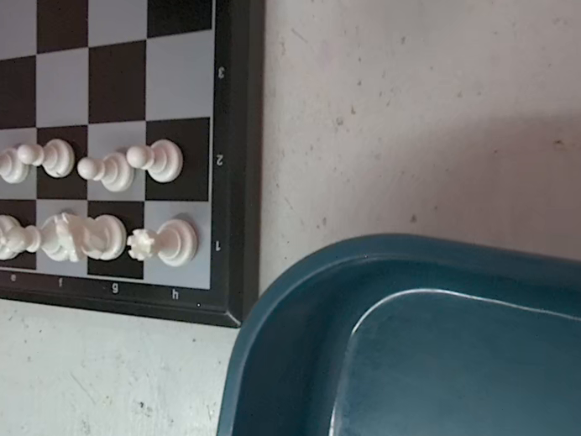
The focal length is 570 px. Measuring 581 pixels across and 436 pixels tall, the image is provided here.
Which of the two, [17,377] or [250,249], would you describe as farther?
[17,377]

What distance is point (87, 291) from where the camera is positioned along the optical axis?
0.820 ft

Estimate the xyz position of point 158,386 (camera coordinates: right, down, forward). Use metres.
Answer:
(-0.063, 0.074, 0.255)

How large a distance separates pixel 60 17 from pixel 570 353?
24.3 centimetres

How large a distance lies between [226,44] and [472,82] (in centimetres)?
9.2

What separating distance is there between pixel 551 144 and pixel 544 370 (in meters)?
0.070

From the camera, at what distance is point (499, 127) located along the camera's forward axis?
20.2 centimetres

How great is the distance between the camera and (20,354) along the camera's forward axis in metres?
0.289

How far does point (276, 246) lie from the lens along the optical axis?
232 mm

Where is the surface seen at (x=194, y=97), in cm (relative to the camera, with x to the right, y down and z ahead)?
(-4.0, -4.5, 22.9)

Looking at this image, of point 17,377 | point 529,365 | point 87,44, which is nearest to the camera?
point 529,365

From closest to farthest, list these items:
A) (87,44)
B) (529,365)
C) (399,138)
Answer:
(529,365) → (399,138) → (87,44)

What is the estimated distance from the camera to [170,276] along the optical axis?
0.233 meters

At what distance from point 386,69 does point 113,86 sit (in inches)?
4.57

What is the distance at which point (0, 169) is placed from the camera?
0.827 ft

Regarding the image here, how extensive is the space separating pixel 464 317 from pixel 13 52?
0.231m

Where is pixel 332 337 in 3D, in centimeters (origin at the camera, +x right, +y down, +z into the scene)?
(1.5, 4.3, 21.1)

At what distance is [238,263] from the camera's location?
0.223 meters

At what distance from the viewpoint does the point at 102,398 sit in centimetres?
26.8

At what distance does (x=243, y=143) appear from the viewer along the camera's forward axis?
8.78 inches

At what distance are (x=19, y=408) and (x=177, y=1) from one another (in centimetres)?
21.2

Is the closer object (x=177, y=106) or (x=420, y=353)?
(x=420, y=353)
